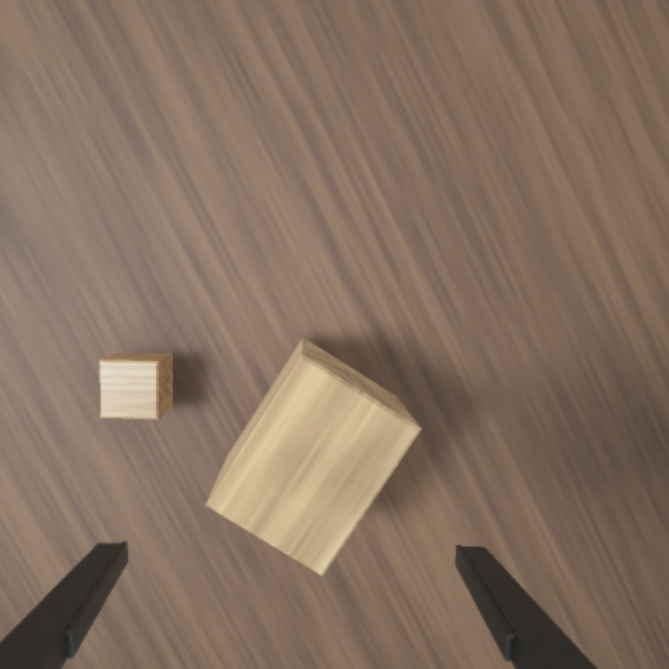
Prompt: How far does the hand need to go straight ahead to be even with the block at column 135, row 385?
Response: Still 9.0 cm.

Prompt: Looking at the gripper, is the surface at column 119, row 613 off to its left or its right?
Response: The surface at column 119, row 613? left.

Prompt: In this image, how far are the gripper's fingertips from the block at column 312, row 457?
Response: It's 5.7 cm.

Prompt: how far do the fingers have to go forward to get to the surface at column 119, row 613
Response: 11.1 cm.

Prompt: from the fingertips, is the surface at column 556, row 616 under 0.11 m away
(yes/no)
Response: No

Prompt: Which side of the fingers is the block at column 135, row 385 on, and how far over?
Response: From here, 6.4 cm to the left.

